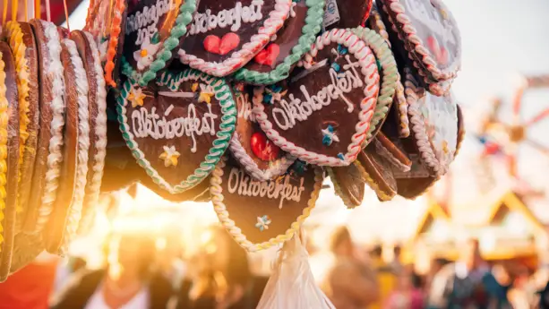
- The chocolate-glazed gingerbread heart located at (x=47, y=127) — real length?
- About 18.4 cm, I think.
- Looking at this picture, how long is the heart-shaped cookie located at (x=323, y=102)?
- I make the heart-shaped cookie located at (x=323, y=102) about 13.5 cm.
- I want to know how far the heart-shaped cookie located at (x=323, y=102) is from the camera.
- The depth is 87.9 cm.
- What depth does the camera see the chocolate-glazed gingerbread heart located at (x=47, y=127) at?
- I'd estimate 77.4 cm.
